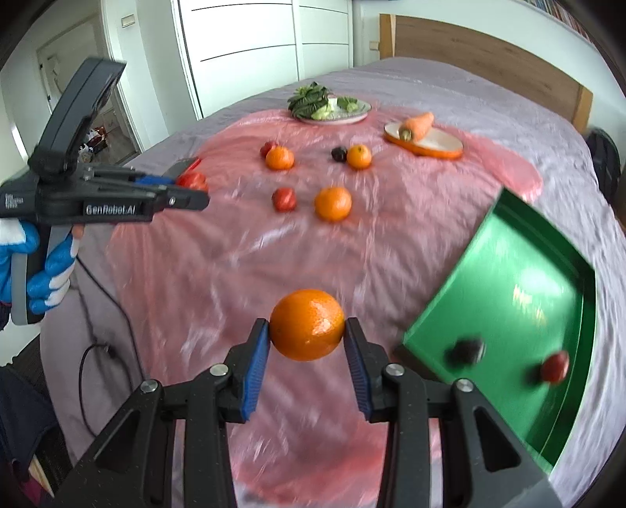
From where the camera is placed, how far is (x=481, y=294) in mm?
194

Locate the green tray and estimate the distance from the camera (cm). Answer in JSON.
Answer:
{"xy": [508, 281], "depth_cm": 19.8}

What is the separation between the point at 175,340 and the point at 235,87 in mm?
1246

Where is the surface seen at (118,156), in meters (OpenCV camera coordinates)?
(-2.587, -1.453, 2.337)

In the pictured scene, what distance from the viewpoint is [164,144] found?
0.534 m

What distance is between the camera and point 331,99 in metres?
0.562

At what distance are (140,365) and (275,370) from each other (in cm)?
13.9

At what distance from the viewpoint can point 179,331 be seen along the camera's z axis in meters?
0.199

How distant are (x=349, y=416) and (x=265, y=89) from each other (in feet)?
4.768

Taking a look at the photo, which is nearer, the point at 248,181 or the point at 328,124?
the point at 248,181

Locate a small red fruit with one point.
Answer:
[555, 367]

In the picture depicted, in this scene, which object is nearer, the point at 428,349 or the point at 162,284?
the point at 428,349

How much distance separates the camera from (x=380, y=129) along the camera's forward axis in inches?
17.90

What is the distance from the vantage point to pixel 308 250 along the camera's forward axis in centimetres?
24.6

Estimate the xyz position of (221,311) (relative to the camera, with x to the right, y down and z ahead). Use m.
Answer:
(-0.078, 0.046, 0.211)

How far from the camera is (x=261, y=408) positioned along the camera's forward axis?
0.154 m

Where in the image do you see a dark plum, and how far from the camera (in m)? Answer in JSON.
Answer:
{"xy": [467, 350], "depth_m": 0.150}

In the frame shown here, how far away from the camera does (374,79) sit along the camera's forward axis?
2.642 feet

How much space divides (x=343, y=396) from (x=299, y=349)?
7.8 cm

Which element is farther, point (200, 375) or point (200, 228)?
point (200, 228)
